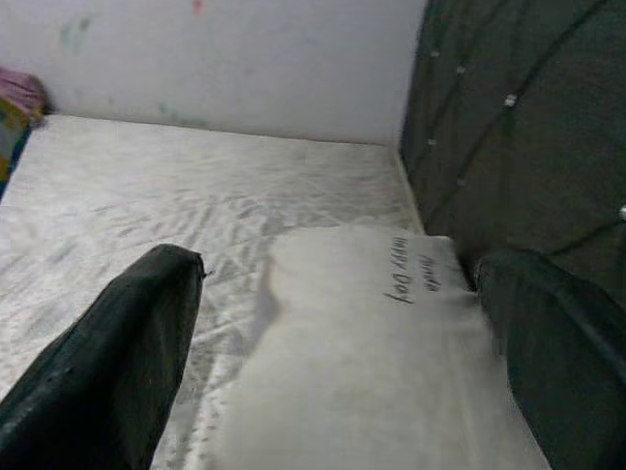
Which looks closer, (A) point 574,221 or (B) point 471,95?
(A) point 574,221

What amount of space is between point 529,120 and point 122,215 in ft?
2.652

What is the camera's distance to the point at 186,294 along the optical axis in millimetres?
92

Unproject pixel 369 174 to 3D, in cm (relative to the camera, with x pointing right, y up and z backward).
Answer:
(16.4, 17.4, -121.8)

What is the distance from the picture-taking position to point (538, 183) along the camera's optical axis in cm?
48.0

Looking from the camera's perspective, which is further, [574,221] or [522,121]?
[522,121]

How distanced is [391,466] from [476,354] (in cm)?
16.7

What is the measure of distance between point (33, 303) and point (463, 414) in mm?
662

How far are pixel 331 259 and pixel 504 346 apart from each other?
1.577ft

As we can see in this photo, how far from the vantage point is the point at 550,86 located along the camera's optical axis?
47.8 cm

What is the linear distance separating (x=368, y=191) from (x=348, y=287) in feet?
2.142

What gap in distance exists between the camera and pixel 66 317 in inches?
25.91

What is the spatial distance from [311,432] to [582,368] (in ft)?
1.080

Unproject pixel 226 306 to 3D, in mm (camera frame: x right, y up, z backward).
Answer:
(-147, -122, -713)

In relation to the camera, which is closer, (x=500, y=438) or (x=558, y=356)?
(x=558, y=356)

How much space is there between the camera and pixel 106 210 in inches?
37.20

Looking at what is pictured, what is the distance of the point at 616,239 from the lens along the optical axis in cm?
34.8

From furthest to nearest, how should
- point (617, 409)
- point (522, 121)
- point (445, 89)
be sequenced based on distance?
1. point (445, 89)
2. point (522, 121)
3. point (617, 409)

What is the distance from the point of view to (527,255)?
9.1 cm

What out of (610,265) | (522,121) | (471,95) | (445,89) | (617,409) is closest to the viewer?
(617,409)

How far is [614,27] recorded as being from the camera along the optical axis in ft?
1.278

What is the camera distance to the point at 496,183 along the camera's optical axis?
59.4cm

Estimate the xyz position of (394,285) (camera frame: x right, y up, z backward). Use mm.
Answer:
(98, -60, -508)
